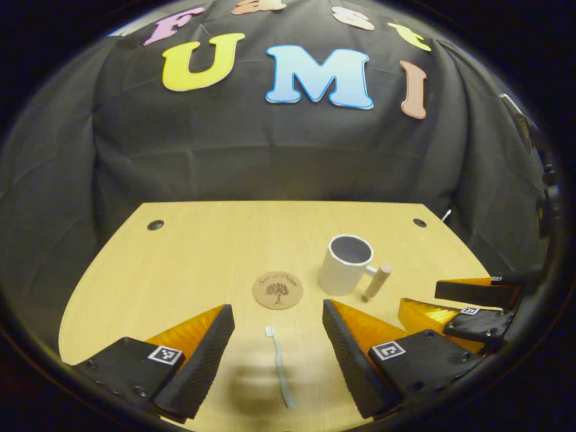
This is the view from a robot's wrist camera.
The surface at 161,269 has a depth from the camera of 34 cm.
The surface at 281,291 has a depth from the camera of 33 cm.
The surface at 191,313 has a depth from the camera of 26 cm.
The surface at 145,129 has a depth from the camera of 53 cm.
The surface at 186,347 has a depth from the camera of 7 cm.
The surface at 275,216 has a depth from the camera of 57 cm.
